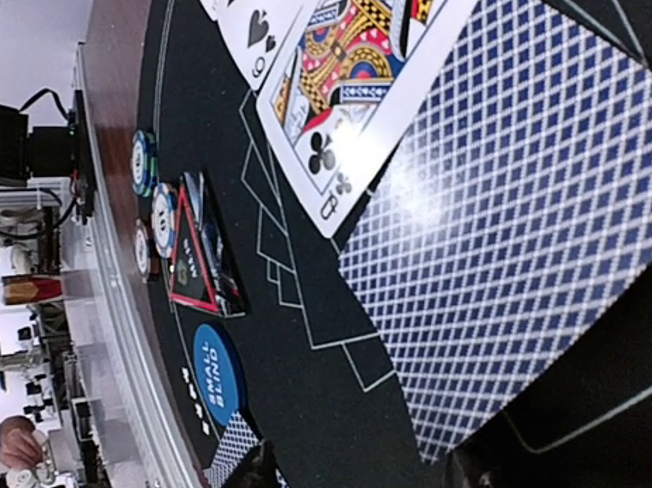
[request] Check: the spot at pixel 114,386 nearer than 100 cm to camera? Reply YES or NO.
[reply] YES
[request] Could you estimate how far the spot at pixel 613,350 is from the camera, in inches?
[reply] 2.8 in
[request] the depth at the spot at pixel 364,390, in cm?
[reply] 12.8 cm
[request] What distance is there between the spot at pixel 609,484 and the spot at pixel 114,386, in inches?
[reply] 19.4 in
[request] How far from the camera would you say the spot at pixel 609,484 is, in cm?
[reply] 7.1 cm
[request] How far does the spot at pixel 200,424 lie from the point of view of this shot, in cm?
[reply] 24.3 cm
